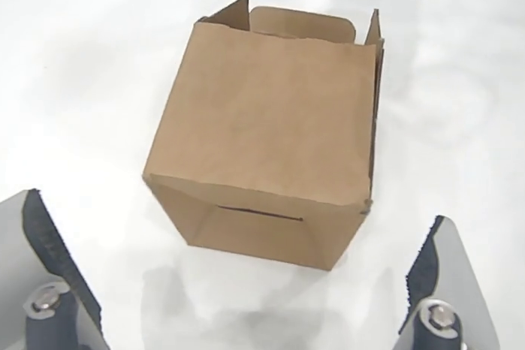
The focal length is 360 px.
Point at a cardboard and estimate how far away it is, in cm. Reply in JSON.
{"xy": [263, 147], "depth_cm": 13.1}
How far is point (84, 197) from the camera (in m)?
0.21
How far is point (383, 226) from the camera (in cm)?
20.3
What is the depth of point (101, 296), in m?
0.19
